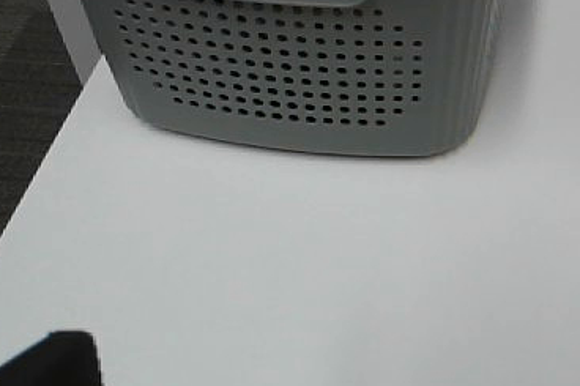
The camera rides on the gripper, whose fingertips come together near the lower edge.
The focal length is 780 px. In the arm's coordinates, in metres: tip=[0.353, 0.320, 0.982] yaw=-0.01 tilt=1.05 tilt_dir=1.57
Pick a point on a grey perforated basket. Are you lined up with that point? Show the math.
Grey perforated basket: pixel (297, 65)
Spot straight below the gripper: below the image
Error right in the image ~ -0.055 m
Error up in the image ~ 0.263 m
Image right, in the arm's axes = (cos(yaw), sin(yaw)) = (cos(-0.01), sin(-0.01)) = (1.000, -0.010)
Image up, in the arm's axes = (-sin(yaw), cos(yaw)) = (0.010, 1.000)
Move = error right * image right + error up * image up = -0.055 * (1.000, -0.010) + 0.263 * (0.010, 1.000) = (-0.052, 0.264) m
New position = tip + move = (0.353, 0.320) + (-0.052, 0.264) = (0.301, 0.584) m
Length of the move = sqrt((-0.052)**2 + 0.264**2) = 0.269 m
Lined up (within 0.02 m)? 0.269 >= 0.02, so no
